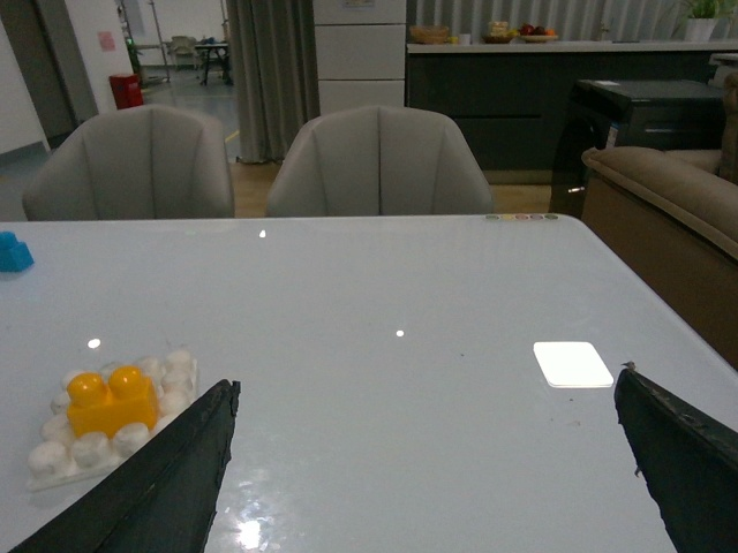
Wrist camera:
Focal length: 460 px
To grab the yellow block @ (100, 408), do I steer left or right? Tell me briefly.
Measured against the claw, the yellow block @ (100, 408) lies left.

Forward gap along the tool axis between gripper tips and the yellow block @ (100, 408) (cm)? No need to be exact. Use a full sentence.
For the fingertips to be even with the yellow block @ (100, 408), the arm must advance 19 centimeters.

